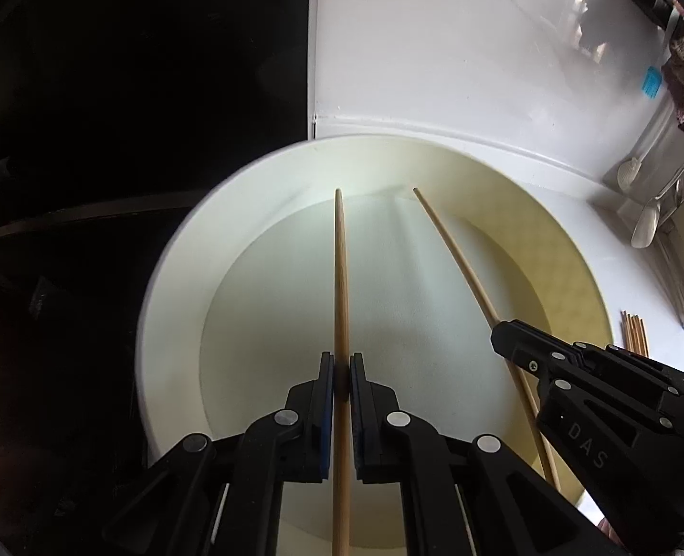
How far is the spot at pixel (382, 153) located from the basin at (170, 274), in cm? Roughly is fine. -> 17 centimetres
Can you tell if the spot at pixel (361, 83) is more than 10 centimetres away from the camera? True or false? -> true
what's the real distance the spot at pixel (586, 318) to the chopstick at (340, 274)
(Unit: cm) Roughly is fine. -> 18 centimetres
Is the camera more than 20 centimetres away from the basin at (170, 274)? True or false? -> false
